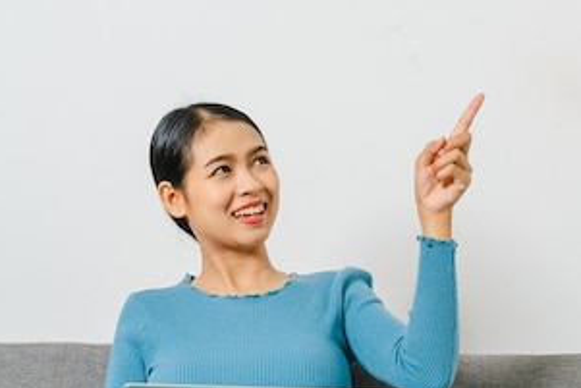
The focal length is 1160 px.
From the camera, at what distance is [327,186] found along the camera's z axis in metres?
2.26

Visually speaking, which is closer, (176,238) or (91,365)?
(91,365)

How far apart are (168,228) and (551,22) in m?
0.85

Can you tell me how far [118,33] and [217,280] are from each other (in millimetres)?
743

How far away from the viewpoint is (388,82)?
2280mm

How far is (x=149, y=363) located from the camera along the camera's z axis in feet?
5.59

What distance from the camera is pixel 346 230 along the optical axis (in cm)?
224

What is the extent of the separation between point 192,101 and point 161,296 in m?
0.63

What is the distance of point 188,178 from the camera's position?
1.81m

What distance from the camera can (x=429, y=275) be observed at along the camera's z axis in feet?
5.06

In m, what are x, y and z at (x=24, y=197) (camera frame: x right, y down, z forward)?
(-0.52, 0.01, 2.33)

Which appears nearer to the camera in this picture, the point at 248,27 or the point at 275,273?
the point at 275,273

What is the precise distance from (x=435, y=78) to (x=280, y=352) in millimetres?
838

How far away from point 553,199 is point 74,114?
3.12ft

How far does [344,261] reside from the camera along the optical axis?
7.33 ft

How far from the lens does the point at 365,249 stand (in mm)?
2235

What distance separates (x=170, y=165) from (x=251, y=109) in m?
0.49

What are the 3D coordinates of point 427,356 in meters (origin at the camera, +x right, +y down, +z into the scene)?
(0.19, 0.22, 1.57)

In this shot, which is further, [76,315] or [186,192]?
[76,315]

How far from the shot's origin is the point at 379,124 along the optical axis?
2268 millimetres

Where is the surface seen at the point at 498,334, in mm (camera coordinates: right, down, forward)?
(404, 273, 2220)
